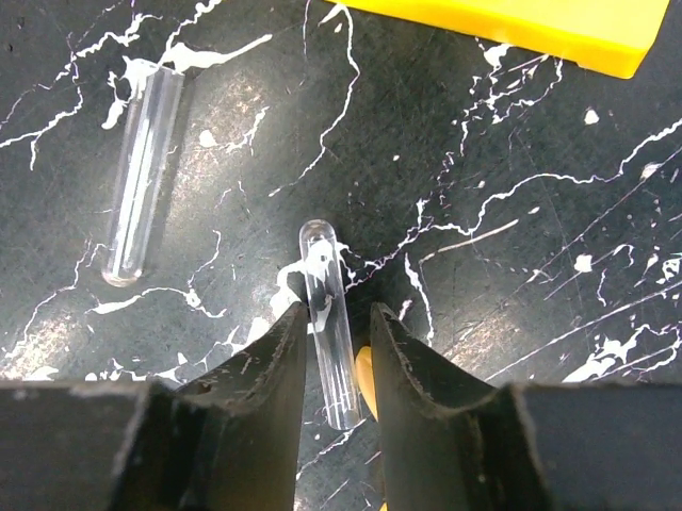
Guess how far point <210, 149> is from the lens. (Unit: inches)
5.6 in
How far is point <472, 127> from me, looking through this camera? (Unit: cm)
13.6 cm
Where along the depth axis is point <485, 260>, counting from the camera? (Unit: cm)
14.6 cm
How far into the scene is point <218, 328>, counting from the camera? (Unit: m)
0.158 m
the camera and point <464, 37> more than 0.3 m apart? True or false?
False
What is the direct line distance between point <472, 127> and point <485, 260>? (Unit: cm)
4.5 cm
